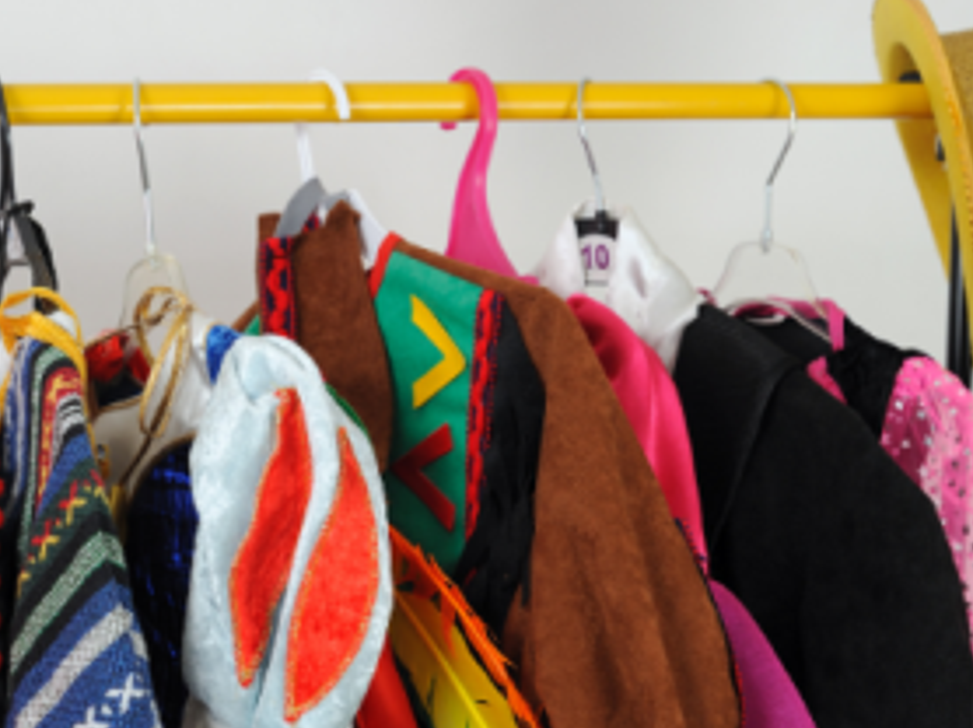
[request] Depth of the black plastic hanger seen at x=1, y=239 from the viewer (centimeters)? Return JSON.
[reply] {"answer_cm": 124.5}
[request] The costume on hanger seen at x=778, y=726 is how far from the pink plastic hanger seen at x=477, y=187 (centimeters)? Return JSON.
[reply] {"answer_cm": 40.6}
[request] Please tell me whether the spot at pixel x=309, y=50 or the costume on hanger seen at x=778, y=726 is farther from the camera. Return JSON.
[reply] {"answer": "spot at pixel x=309, y=50"}
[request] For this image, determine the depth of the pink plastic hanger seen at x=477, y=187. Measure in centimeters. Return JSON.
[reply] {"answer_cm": 131.9}
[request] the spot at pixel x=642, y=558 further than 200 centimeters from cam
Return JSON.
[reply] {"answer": false}
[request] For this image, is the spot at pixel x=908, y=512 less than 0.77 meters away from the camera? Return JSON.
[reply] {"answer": false}
